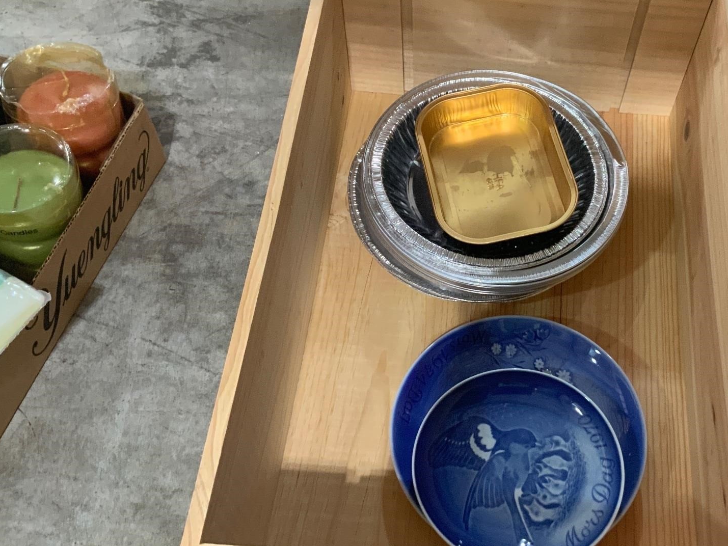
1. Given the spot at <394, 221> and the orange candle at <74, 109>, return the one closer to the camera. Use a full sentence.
Of the spot at <394, 221> and the orange candle at <74, 109>, the shallower in depth is the spot at <394, 221>.
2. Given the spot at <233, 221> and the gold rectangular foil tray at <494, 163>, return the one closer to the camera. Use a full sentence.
Of the spot at <233, 221> and the gold rectangular foil tray at <494, 163>, the shallower in depth is the gold rectangular foil tray at <494, 163>.
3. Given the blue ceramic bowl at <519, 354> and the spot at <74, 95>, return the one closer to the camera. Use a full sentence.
Of the blue ceramic bowl at <519, 354> and the spot at <74, 95>, the shallower in depth is the blue ceramic bowl at <519, 354>.
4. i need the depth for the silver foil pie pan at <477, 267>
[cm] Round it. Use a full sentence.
From the lens, the silver foil pie pan at <477, 267> is about 71 centimetres away.
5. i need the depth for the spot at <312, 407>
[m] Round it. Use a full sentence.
The spot at <312, 407> has a depth from the camera of 0.72 metres.
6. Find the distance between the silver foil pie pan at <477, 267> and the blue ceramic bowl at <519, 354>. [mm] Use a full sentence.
Measured point to point, the silver foil pie pan at <477, 267> and the blue ceramic bowl at <519, 354> are 80 millimetres apart.
